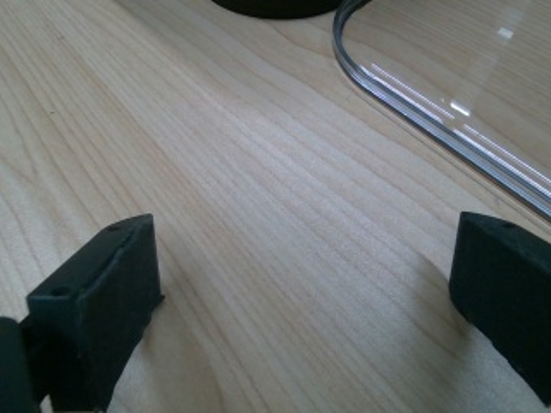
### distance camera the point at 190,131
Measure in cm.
12.9

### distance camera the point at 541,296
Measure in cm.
6.3

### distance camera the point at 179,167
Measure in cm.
12.2

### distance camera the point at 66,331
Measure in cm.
5.5

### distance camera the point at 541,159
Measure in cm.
12.4

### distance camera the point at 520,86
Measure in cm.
14.1

